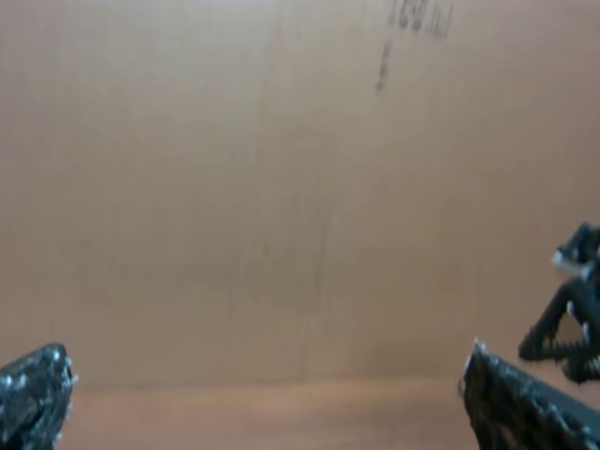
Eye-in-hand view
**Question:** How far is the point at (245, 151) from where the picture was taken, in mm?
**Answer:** Estimated at 618 mm.

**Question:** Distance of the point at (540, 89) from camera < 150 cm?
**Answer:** Yes.

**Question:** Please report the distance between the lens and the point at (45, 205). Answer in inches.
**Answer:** That's 21.1 in.

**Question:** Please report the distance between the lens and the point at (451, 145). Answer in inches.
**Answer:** Close to 29.2 in.

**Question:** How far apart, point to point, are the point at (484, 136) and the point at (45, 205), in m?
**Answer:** Roughly 0.734 m in a straight line.

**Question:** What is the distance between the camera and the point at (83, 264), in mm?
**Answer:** About 566 mm.

